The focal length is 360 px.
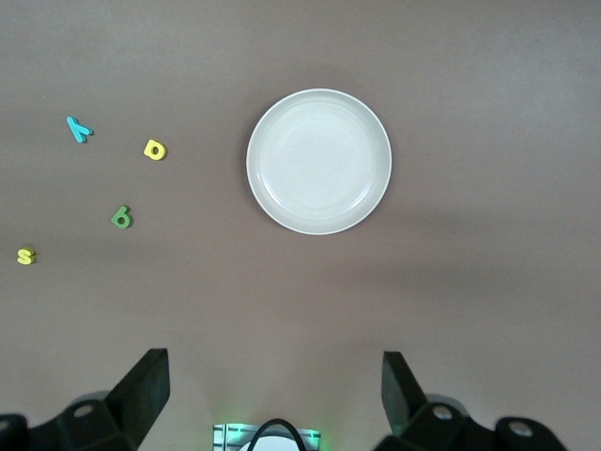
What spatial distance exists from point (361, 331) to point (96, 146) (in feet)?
1.61

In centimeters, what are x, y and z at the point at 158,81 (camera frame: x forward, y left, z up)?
(48.5, 19.4, 19.6)

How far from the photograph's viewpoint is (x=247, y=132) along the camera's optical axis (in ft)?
1.66

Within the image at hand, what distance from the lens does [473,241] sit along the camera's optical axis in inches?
21.91

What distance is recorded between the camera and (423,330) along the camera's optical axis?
602 mm

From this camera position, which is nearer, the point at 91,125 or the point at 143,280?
the point at 91,125

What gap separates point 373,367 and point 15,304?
599 millimetres

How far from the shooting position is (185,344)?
60.9 cm

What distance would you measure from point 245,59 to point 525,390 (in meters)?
0.71

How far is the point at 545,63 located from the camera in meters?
0.48

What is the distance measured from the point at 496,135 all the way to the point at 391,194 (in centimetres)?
16.8

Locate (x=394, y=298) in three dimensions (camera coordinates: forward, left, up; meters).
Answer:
(0.584, -0.148, -0.115)

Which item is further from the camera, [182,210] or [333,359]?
[333,359]

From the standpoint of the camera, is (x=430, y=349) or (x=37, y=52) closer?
(x=37, y=52)

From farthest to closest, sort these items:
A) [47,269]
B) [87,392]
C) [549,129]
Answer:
1. [87,392]
2. [47,269]
3. [549,129]

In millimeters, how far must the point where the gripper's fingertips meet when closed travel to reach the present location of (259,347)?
473

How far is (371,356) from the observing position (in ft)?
2.02

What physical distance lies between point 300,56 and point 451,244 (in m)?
0.35

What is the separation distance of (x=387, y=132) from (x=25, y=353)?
2.261ft

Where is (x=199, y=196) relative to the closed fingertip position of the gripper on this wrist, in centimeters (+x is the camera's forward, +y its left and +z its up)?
(37.0, 14.1, 10.4)

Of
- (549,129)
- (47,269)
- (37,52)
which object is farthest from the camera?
(47,269)

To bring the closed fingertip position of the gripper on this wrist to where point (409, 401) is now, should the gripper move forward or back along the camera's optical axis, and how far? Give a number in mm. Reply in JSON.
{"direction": "back", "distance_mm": 50}

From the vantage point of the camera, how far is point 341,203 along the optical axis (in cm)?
53.2

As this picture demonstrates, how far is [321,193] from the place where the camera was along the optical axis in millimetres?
529

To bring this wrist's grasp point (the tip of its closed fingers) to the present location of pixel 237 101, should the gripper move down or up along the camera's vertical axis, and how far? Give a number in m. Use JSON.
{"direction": "up", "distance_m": 0.230}

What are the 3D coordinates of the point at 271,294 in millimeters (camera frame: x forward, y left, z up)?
(581, 50, -108)

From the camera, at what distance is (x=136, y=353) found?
0.61m
